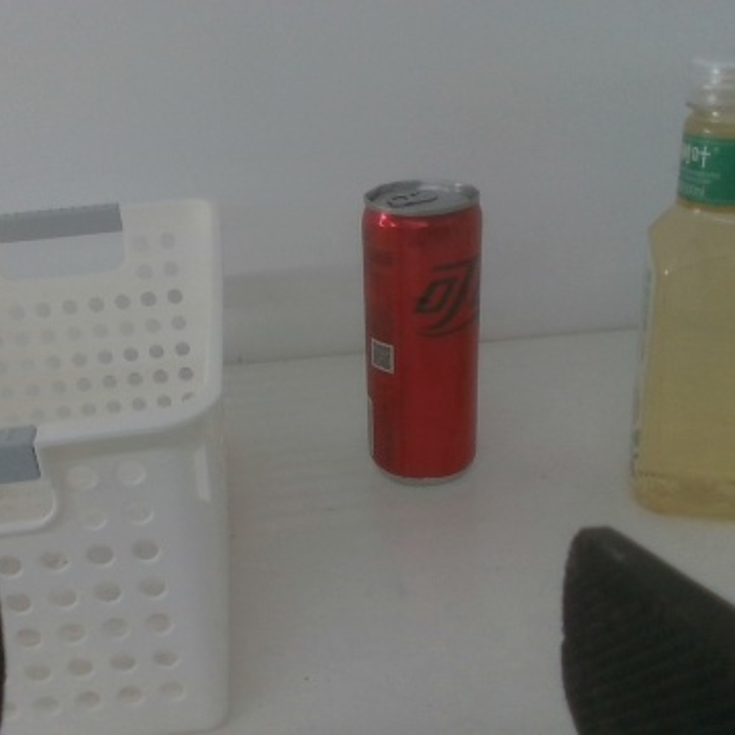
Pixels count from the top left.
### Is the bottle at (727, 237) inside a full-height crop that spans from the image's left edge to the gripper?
no

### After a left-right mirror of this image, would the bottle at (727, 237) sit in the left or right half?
left

